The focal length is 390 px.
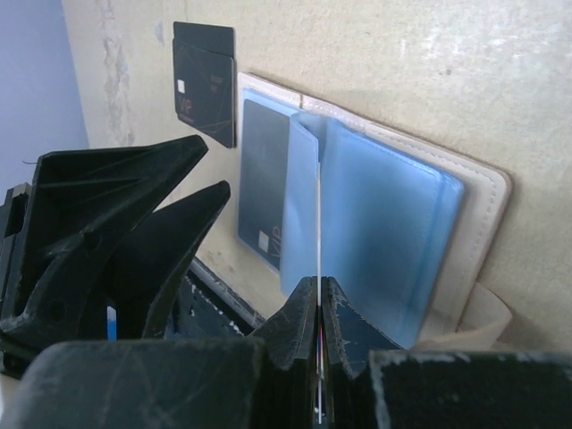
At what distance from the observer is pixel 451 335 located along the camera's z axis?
0.439ft

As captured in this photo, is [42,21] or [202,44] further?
[42,21]

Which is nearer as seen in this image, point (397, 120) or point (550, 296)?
point (550, 296)

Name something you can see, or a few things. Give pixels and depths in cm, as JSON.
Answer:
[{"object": "thin credit card", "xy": [319, 223], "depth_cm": 17.3}]

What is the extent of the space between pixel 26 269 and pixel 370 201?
139 mm

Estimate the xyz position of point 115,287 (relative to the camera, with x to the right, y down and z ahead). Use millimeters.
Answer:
(-93, 40, 222)

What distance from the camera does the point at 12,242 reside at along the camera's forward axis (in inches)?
6.78

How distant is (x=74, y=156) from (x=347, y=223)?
0.145 metres

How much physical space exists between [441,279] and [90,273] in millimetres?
146

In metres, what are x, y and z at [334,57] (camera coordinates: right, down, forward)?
(0.021, -0.066, 0.164)

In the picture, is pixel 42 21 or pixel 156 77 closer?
pixel 156 77

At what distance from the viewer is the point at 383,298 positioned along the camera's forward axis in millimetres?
157

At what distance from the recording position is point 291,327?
90 millimetres

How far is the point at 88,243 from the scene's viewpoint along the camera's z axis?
0.174 meters

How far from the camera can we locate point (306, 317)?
9.6 cm

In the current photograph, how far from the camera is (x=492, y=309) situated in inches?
4.99

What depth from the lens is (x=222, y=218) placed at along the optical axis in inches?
11.39

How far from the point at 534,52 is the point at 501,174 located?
0.035m
